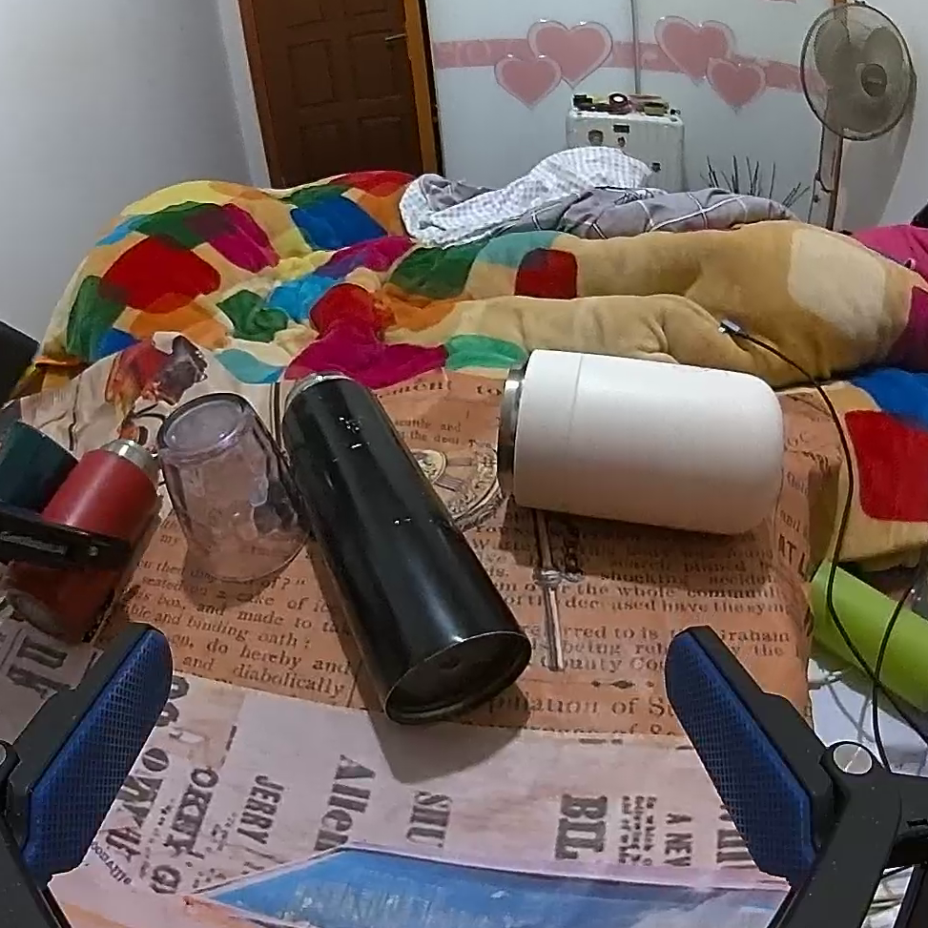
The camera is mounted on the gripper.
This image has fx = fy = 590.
Seen from the camera, the offset of the red cup at (93, 505) from the black flask at (403, 553) is 18.0 cm to the left, 1.2 cm up and 6.9 cm forward.
The red cup is placed, relative to the white tumbler, to the left in this shot.
